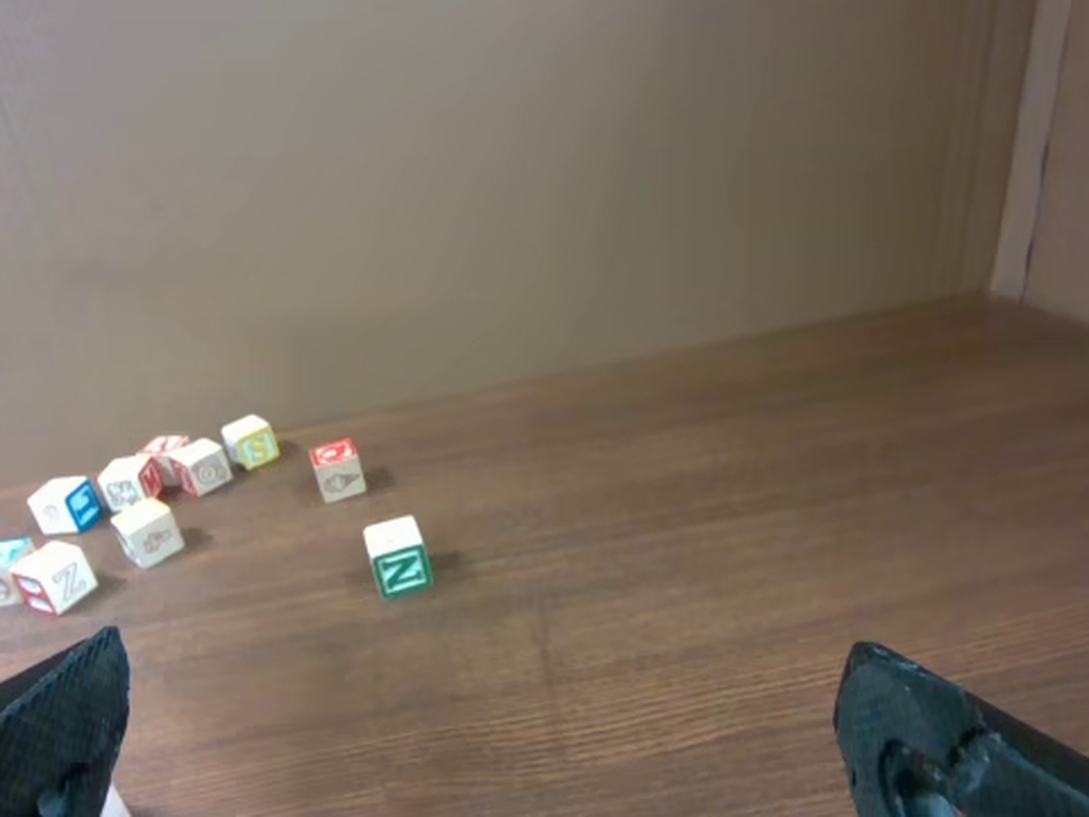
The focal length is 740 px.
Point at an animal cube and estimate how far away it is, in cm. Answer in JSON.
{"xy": [53, 575], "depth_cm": 43.4}
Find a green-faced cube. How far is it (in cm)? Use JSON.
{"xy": [391, 536], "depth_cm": 40.8}
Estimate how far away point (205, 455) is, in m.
0.544
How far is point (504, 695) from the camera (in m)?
0.332
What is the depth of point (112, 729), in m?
0.092
